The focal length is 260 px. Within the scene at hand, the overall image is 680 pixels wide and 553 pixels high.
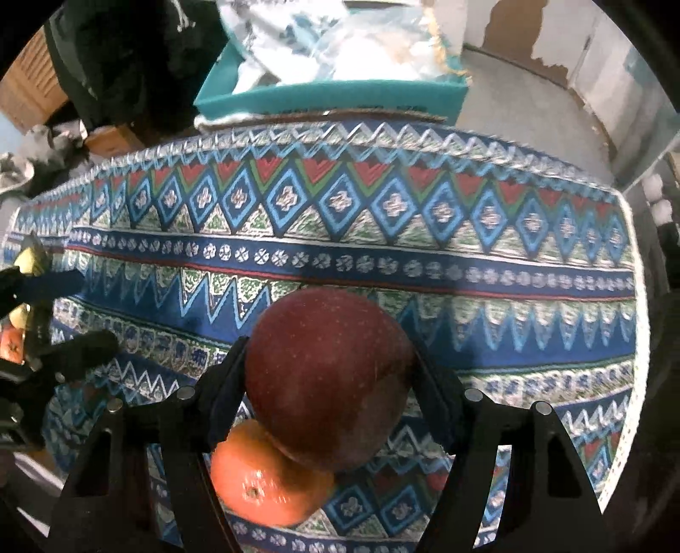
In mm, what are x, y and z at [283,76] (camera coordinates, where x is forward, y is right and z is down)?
(276, -62, -268)

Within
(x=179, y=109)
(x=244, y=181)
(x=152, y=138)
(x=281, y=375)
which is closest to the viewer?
(x=281, y=375)

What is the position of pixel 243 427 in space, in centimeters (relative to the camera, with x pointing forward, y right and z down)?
(11.2, -4.3, 7.7)

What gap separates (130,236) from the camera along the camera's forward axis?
185mm

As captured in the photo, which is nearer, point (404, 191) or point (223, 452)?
point (223, 452)

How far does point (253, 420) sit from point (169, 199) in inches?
7.18

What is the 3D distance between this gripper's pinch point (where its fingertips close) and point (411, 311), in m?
0.058

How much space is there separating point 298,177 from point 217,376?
5.42 inches

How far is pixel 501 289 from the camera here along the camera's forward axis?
149 mm

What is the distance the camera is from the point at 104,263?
178 millimetres

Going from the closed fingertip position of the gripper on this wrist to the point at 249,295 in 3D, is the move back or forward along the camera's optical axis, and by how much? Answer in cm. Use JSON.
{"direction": "forward", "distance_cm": 4.1}

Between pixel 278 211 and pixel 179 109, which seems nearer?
pixel 278 211

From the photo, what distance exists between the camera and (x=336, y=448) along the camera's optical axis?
0.078 meters

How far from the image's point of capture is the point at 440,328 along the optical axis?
0.151 meters

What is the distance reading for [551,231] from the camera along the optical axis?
142 mm

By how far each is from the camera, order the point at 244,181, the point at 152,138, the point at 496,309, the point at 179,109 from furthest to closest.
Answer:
1. the point at 152,138
2. the point at 179,109
3. the point at 244,181
4. the point at 496,309

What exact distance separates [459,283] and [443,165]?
8.3 centimetres

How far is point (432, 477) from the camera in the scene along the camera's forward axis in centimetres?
12.2

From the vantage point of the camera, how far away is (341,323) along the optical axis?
0.088 metres

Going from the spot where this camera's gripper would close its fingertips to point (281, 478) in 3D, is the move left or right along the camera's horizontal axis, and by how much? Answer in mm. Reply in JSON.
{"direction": "left", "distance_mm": 22}

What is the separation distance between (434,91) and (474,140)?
0.433 ft

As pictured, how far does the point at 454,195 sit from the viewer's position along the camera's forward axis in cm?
16.0

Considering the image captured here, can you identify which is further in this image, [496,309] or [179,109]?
[179,109]

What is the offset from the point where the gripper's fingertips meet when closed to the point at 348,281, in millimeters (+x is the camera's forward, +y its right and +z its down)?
(35, 11, -32)

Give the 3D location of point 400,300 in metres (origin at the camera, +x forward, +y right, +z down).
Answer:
(0.158, 0.045, 0.016)

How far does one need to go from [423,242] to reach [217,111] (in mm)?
301

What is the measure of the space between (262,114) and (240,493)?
36.3 cm
